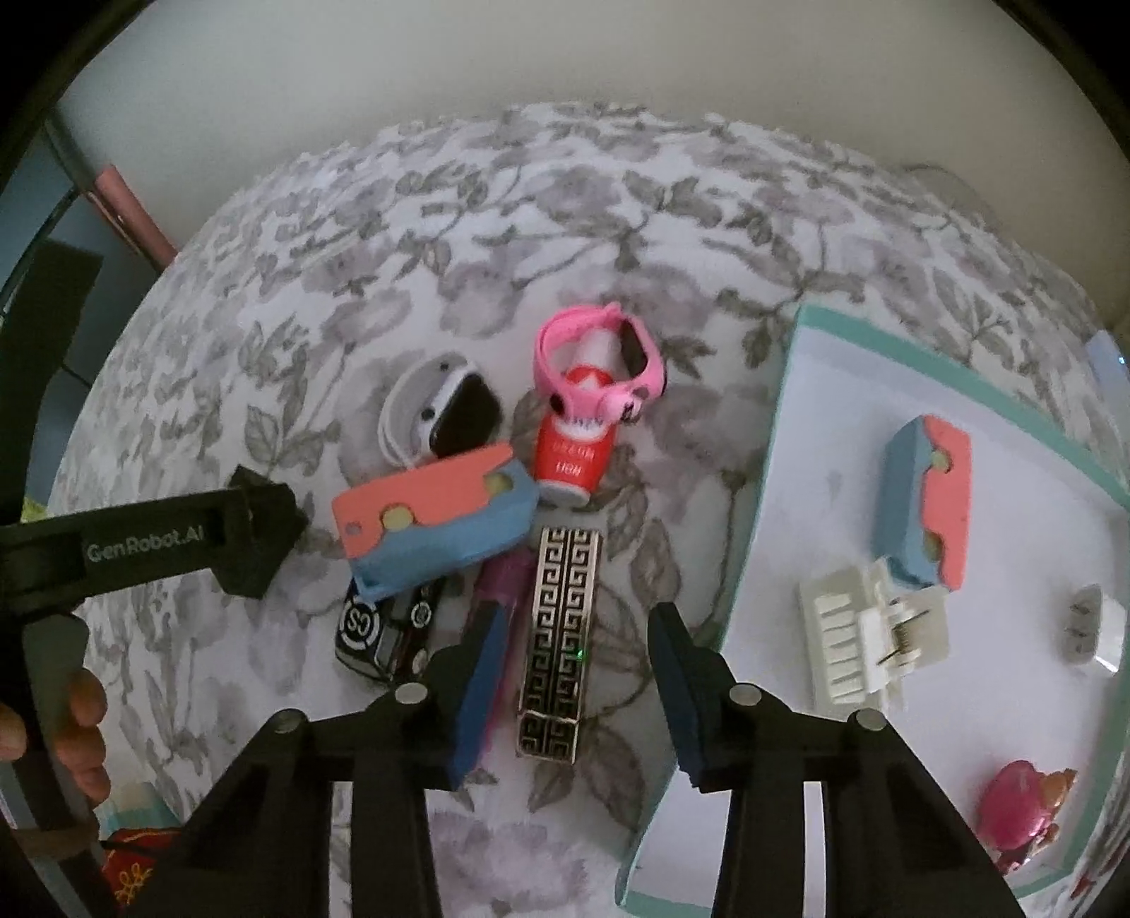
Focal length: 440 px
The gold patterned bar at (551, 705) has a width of 0.019 metres.
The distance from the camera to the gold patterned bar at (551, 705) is 0.129 metres.
